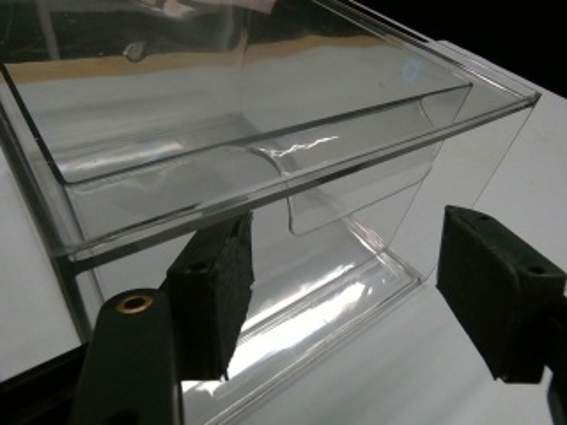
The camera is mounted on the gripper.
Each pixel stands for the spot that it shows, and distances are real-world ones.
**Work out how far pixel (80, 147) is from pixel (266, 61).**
The 3D distance between pixel (80, 147) and pixel (266, 61) comes to 13.5 centimeters.

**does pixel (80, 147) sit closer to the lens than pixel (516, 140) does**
yes

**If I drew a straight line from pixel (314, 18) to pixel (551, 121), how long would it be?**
Going straight from pixel (314, 18) to pixel (551, 121) covers 34.7 centimeters.

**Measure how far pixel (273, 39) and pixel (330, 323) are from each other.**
Straight-line distance, pixel (273, 39) to pixel (330, 323): 17.9 centimeters.

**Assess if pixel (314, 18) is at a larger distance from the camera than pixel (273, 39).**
no

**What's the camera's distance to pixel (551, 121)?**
In camera coordinates, pixel (551, 121) has a depth of 41.0 centimeters.

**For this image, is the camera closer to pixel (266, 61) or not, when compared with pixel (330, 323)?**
no

